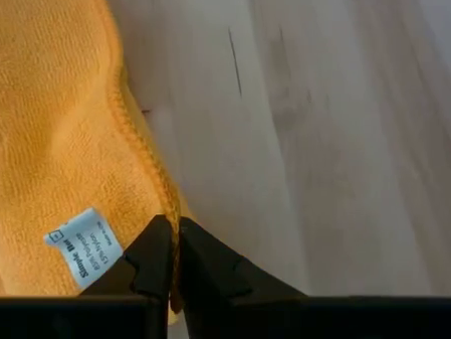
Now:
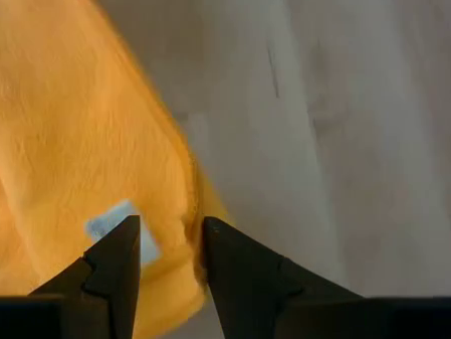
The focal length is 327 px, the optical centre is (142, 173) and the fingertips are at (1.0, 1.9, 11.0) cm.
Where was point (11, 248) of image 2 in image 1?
out of view
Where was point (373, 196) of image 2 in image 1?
[336, 192]
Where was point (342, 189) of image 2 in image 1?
[306, 186]
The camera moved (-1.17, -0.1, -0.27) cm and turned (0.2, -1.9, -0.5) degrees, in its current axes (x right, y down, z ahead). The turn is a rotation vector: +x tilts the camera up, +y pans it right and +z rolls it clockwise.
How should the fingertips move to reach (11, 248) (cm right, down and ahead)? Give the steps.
Same point in image 1: out of view, so can't triangulate
Estimated depth ≈ 15.5 cm
Right of the camera = (x − centre x) × depth / focal length = (11 − 142) × 15.5 / 327 = -6.2 cm
Down from the camera = (y − centre y) × depth / focal length = (248 − 173) × 15.5 / 327 = 3.6 cm
Offset = (right, down, depth) − fingertips = (-6.2, 3.6, 15.5) − (1.0, 1.9, 11.0) = (-7.2, 1.7, 4.5) cm
Between the fingers? no
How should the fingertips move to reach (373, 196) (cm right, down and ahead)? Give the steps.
Same point in image 1: (336, 192)
Lens distortion: small
Without the rotation = (336, 192) rotated by (-0.2, 1.9, 0.5) degrees = (351, 195)
Disparity in x = 351 − 373 = -22 px
Pixels from centre = 351 − 142 = 209 px
Depth = (focal length × move right − pixels from centre × move ahead) / disparity = (327 × (-1.17) − 209 × (-0.27)) / (-22) = (-382.59 − (-56.43)) / (-22) = -326.16 / (-22) = 14.8 cm
Right of the camera ≈ 10.6 cm
Down from the camera ≈ 1.1 cm
Offset = (right, down, depth) − fingertips = (10.6, 1.1, 14.8) − (1.0, 1.9, 11.0) = (9.6, -0.8, 3.8) cm
Between the fingers? no
